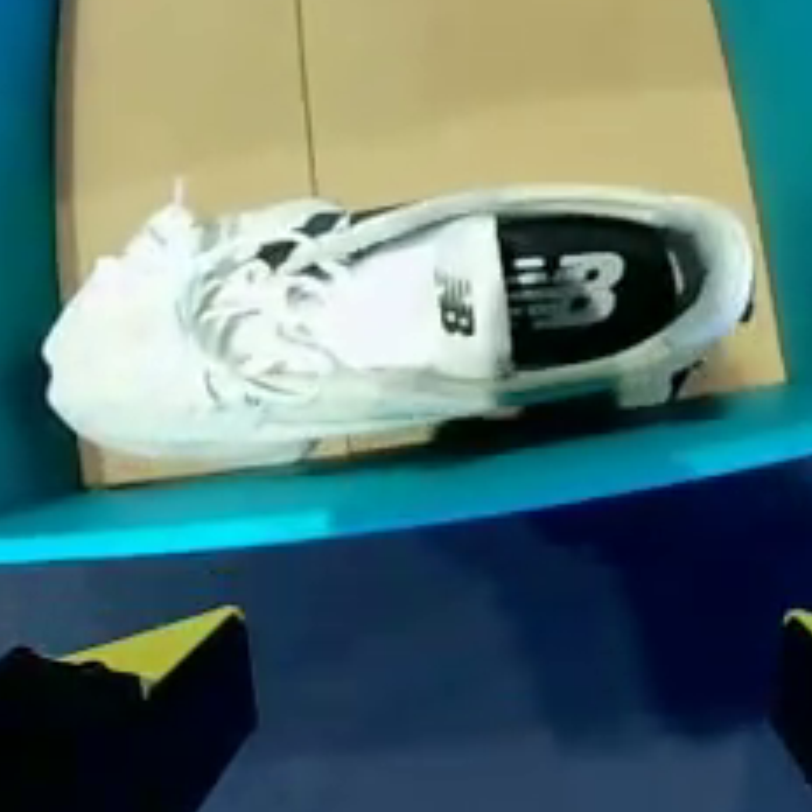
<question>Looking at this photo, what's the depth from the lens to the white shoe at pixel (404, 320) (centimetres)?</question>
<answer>Roughly 23.6cm.</answer>
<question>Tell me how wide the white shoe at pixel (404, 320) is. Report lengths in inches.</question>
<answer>Somewhere near 2.9in.</answer>
